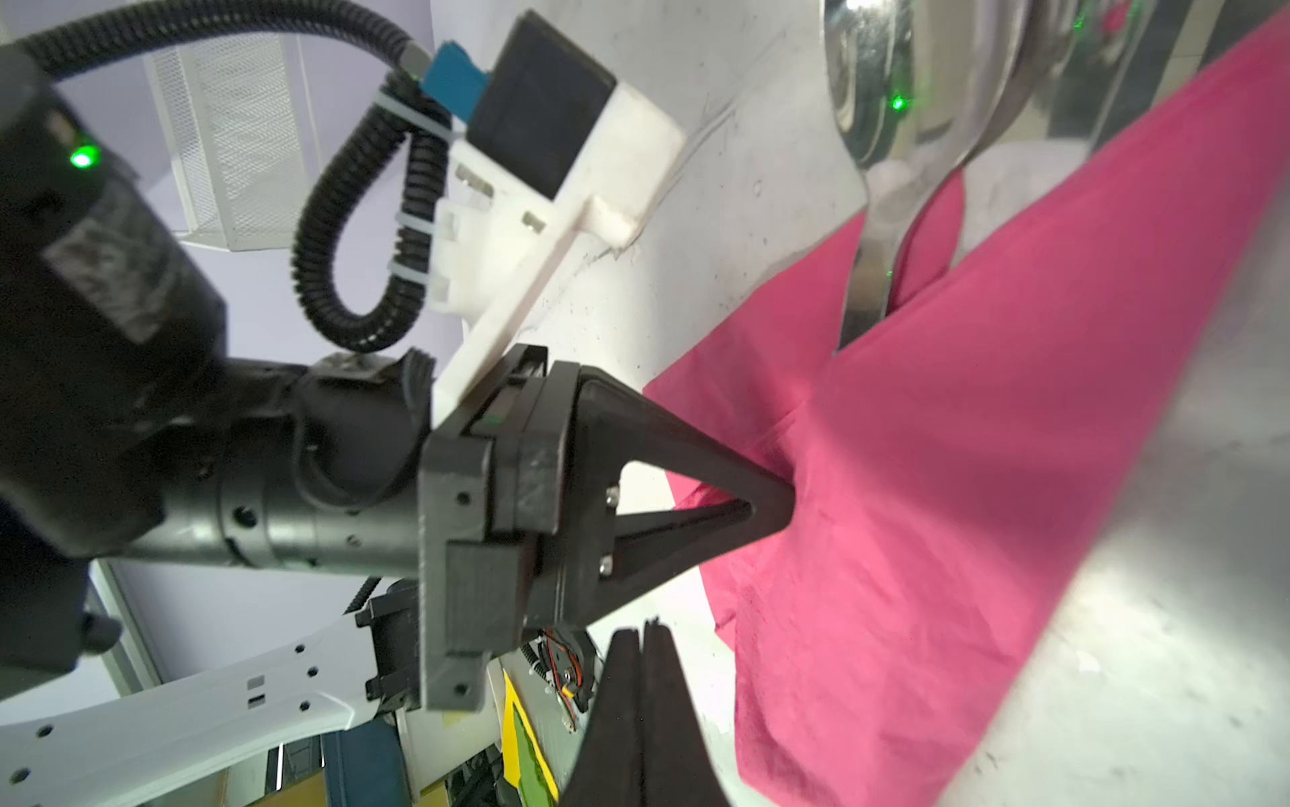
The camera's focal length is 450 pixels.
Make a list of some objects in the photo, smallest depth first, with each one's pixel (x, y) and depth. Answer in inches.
1. metal spoon: [1048, 31], 3.4 in
2. metal spoon: [926, 85], 4.1 in

